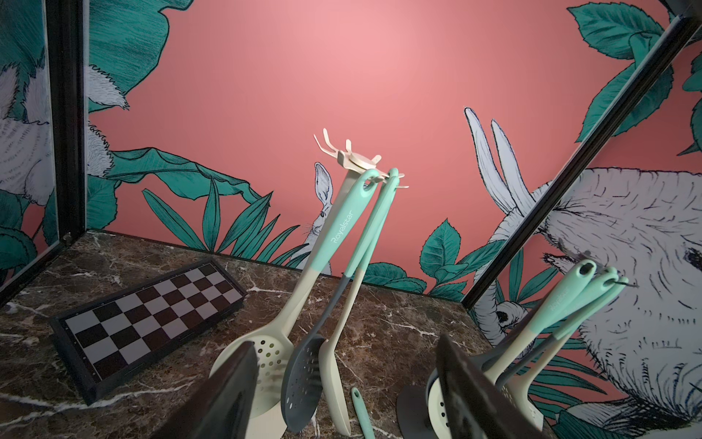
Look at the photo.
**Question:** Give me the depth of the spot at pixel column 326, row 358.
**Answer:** 0.295 metres.

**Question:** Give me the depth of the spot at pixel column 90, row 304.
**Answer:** 0.375 metres.

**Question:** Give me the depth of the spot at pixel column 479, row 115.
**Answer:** 0.655 metres.

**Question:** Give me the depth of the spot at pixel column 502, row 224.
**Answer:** 0.847 metres.

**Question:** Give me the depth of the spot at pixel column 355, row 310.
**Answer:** 0.662 metres.

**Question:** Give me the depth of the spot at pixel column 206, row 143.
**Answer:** 0.530 metres.

